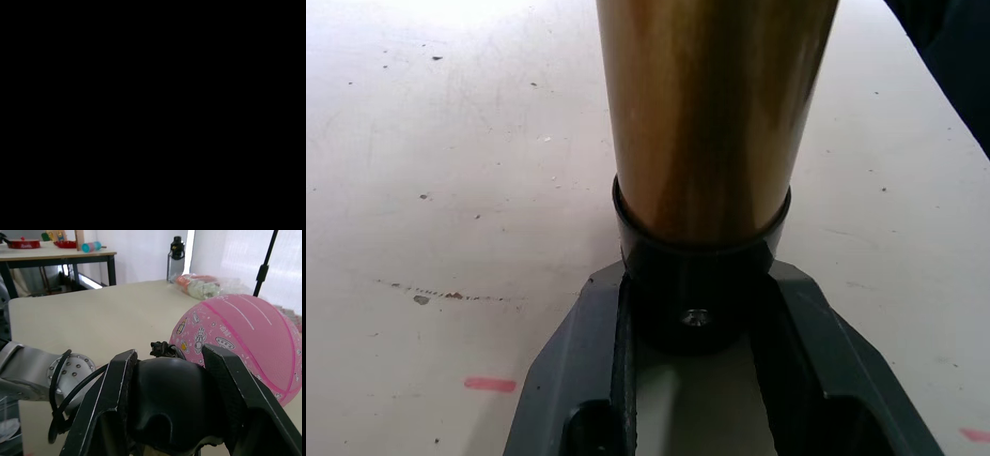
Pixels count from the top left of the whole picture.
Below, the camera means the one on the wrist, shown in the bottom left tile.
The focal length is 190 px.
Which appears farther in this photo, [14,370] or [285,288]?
[285,288]

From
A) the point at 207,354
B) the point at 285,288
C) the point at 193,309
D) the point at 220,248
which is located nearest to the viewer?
the point at 207,354

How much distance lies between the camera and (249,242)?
806mm

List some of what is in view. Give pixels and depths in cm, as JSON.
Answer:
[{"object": "black T-handle", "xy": [169, 409], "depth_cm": 6.3}]

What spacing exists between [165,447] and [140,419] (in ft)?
0.039

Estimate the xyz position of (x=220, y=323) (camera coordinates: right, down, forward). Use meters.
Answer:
(0.083, -0.021, 0.218)

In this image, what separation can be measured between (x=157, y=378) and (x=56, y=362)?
195 millimetres

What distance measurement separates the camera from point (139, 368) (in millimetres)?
80

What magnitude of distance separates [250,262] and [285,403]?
79.8cm

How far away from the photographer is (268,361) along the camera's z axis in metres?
0.198

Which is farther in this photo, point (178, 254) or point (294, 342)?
point (178, 254)

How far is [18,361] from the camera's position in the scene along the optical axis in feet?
0.688

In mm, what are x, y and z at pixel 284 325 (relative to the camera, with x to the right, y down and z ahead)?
(159, -19, 218)

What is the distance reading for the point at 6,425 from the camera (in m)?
0.967

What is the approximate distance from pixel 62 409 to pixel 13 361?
0.089 metres

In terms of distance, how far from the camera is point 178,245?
2.811 feet

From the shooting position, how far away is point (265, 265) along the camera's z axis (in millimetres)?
579

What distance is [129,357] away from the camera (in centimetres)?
7.9
